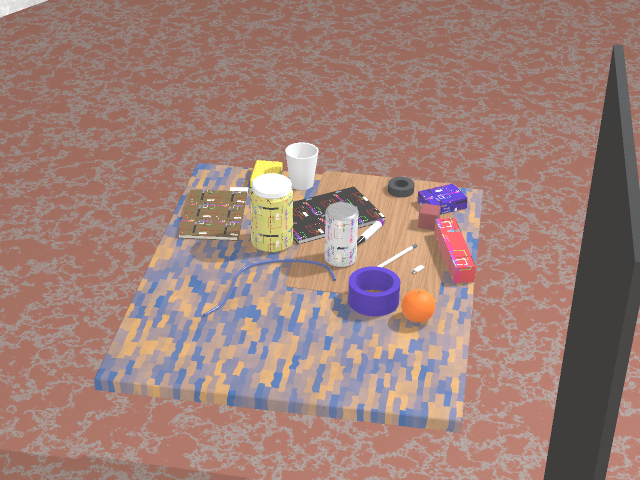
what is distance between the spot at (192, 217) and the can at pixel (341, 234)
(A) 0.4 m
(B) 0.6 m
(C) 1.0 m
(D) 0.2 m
A
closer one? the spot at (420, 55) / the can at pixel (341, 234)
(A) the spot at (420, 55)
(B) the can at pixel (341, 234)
B
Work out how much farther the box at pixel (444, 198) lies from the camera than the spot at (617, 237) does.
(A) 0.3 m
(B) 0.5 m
B
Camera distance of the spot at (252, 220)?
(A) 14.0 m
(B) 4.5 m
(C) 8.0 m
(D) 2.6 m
D
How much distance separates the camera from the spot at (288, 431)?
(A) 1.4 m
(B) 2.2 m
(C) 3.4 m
C
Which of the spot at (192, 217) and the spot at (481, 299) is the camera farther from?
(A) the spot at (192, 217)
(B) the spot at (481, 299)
B
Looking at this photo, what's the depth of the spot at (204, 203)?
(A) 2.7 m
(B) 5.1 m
A
